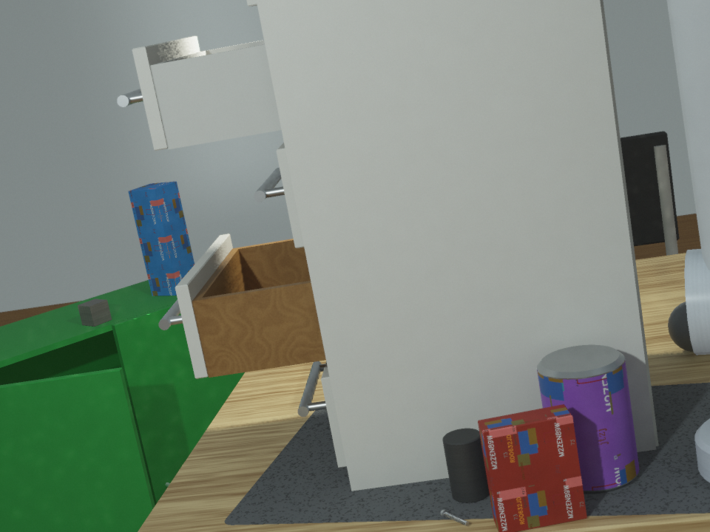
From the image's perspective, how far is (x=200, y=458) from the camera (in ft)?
3.885

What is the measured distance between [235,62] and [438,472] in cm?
41.1

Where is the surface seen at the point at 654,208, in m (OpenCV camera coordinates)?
(0.715, -0.137, 2.679)

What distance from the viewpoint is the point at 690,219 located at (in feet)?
17.432

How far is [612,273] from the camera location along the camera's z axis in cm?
97.1

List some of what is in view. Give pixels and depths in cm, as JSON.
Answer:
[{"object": "cylinder", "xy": [466, 465], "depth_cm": 96.1}, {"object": "bolt", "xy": [453, 517], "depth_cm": 94.0}]

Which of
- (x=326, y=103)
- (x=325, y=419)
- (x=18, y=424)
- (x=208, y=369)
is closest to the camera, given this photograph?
(x=326, y=103)

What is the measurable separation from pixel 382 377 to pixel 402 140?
21.4cm

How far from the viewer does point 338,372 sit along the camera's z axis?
1010 millimetres

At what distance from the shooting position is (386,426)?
102.0 centimetres

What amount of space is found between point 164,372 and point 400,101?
1.272 meters

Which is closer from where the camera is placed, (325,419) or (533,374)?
(533,374)

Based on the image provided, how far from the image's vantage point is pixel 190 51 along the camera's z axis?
1143 millimetres

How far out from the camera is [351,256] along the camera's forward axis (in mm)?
983

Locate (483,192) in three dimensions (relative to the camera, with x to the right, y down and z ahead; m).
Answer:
(0.110, -0.063, 0.962)

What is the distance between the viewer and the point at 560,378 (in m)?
0.924

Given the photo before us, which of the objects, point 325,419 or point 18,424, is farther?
point 18,424

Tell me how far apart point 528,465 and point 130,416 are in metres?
1.012
